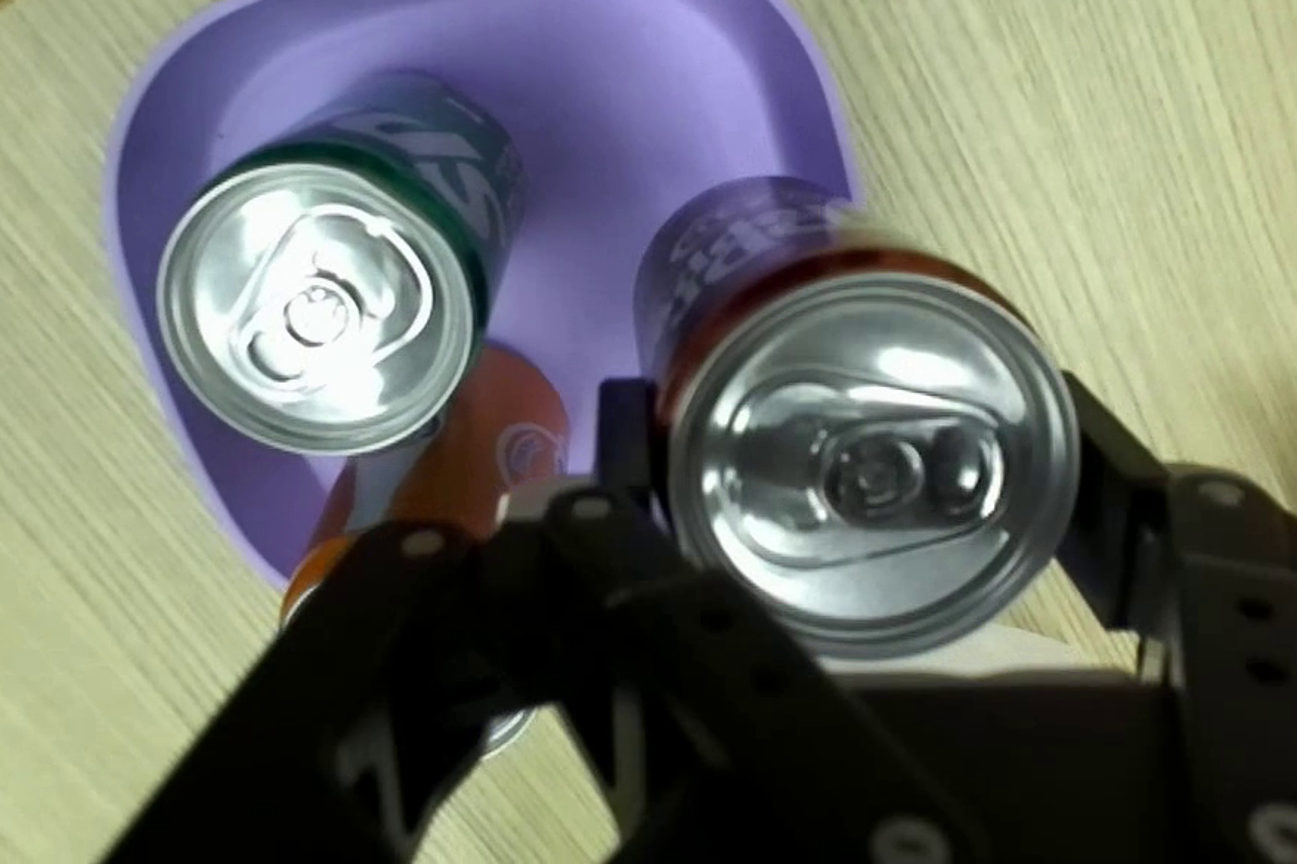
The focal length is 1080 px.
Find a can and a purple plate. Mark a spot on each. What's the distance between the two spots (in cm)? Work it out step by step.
Can: at (331, 263), depth ≈ 18.1 cm
Purple plate: at (594, 19), depth ≈ 27.4 cm
Offset in the image plane ≈ 7.9 cm
Depth offset = 27.4 - 18.1 = 9.3 cm
Straight-line distance = sqrt(offset in the image plane^2 + depth offset^2) = sqrt(7.9^2 + 9.3^2) = 12.2 cm
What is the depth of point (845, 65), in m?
0.286
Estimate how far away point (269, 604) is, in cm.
33.1
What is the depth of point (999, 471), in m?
0.138
